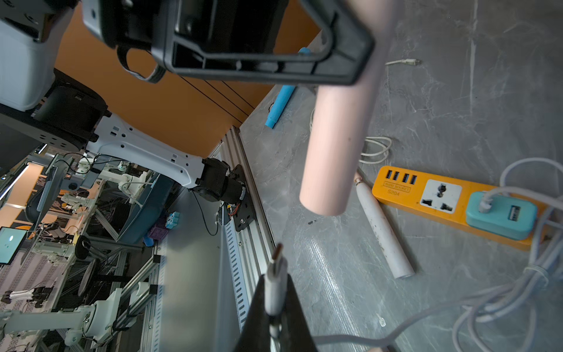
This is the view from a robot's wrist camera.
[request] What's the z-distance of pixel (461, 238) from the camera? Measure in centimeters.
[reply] Estimated at 24.0 cm.
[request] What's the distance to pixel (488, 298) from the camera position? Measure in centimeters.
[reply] About 20.9 cm.
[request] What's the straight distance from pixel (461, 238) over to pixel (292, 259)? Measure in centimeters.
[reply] Just about 25.5 cm.
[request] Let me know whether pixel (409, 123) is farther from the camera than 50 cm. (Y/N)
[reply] N
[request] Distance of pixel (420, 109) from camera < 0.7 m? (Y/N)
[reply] Y
